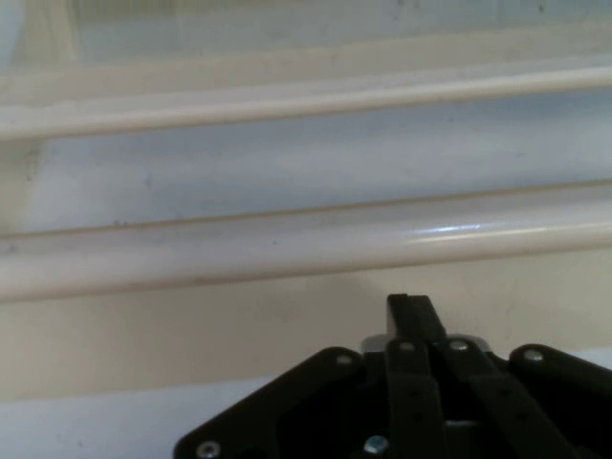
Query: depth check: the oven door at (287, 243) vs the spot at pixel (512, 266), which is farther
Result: The spot at pixel (512, 266) is further.
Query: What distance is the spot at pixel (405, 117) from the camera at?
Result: It's 304mm away.
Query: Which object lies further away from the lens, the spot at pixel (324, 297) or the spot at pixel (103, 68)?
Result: That's the spot at pixel (324, 297).
